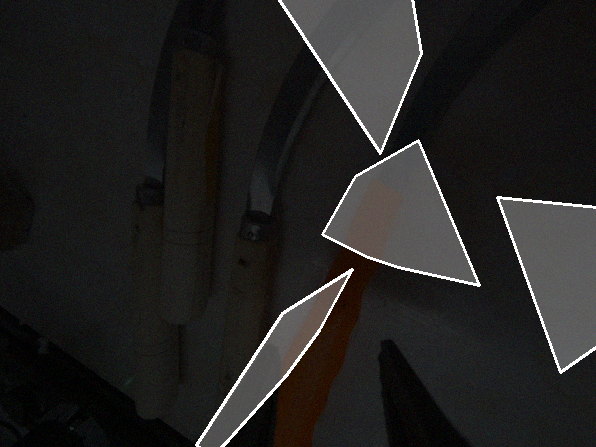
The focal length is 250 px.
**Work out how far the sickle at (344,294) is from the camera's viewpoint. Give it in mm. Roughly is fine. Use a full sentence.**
From the lens, the sickle at (344,294) is about 117 millimetres away.

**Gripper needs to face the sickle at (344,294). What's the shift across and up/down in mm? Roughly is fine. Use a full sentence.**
In its own frame, the gripper should go toward the sickle at (344,294) by 6 millimetres right and 5 millimetres up.

